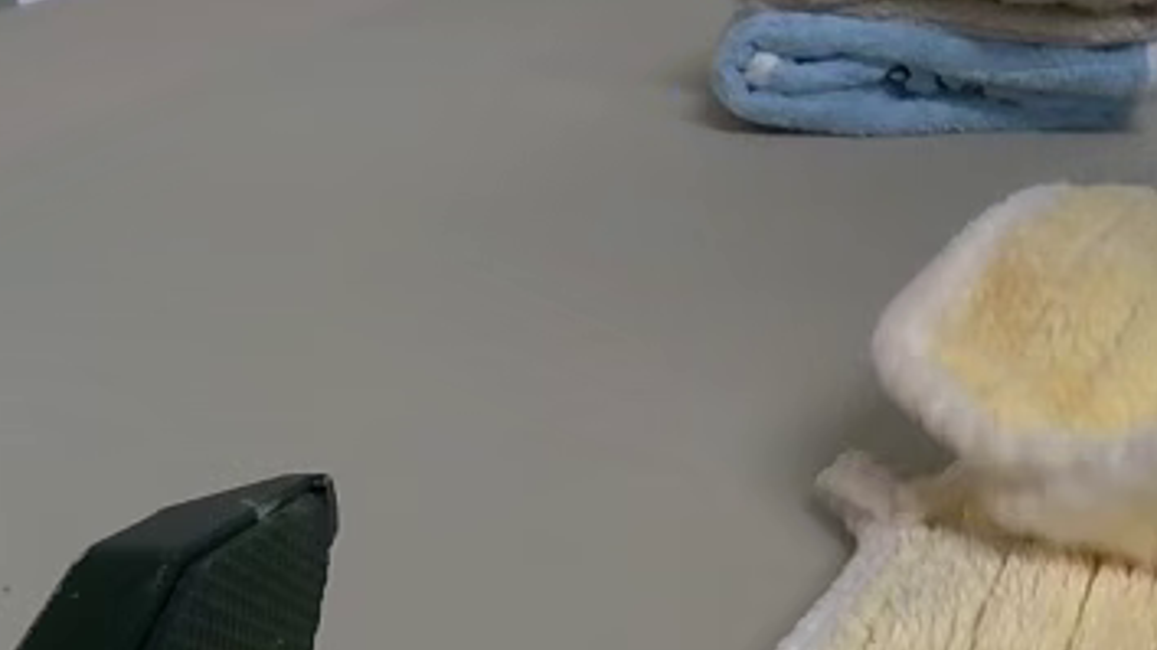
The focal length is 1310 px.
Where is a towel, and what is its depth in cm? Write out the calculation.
Pixel: (792, 66)
Opposite edges: (717, 65), (1134, 97)
Size in the image = √((1134 - 717)² + (97 - 65)²) = 418 px
Physical size ≈ 14.7 cm
Depth = focal length × physical size / size in the image = 1310 × 14.7 / 418 = 46.1 cm
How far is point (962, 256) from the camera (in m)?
0.240
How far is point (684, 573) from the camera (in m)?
0.224
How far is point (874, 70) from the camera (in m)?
0.461
